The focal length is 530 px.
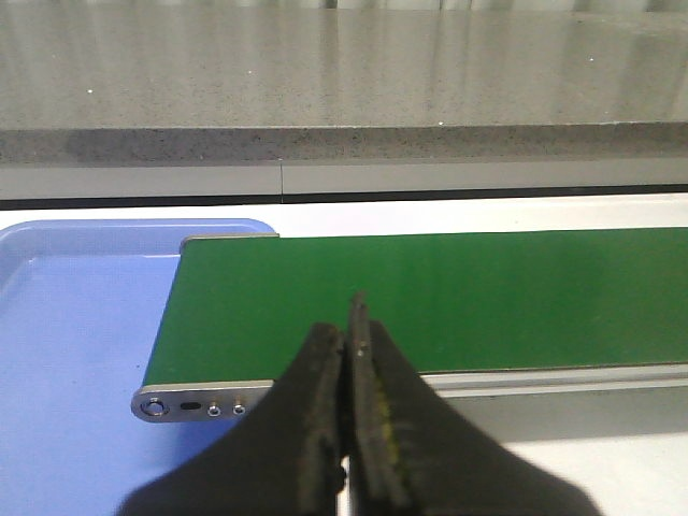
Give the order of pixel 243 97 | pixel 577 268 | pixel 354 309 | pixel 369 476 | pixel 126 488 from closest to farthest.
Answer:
pixel 369 476, pixel 354 309, pixel 126 488, pixel 577 268, pixel 243 97

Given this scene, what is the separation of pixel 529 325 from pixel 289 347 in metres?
0.161

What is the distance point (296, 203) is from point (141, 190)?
0.567 feet

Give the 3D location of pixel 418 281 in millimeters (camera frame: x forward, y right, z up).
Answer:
(393, 55, -35)

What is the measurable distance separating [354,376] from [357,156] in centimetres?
50.8

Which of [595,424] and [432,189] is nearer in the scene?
[595,424]

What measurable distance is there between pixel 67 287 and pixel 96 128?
0.168 meters

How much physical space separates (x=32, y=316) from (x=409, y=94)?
0.479m

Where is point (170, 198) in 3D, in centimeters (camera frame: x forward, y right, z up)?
(60.1, -19.8, 4.1)

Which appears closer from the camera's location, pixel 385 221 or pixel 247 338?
pixel 247 338

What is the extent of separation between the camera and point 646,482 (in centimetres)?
33.6

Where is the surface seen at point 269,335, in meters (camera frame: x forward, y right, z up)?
(0.342, -0.049, -0.066)

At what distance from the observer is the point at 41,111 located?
0.569 m

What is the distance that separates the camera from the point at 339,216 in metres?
0.595

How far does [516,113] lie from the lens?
2.058ft

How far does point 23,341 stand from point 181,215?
20.8 centimetres

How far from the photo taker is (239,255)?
41.5 centimetres

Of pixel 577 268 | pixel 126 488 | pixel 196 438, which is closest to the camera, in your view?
pixel 126 488

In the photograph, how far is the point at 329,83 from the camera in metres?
0.694

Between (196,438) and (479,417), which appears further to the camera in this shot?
(479,417)

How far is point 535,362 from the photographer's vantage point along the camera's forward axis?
32.7 centimetres

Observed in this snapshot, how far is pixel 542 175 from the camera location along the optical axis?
0.626 metres

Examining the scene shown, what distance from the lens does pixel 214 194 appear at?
0.605 metres
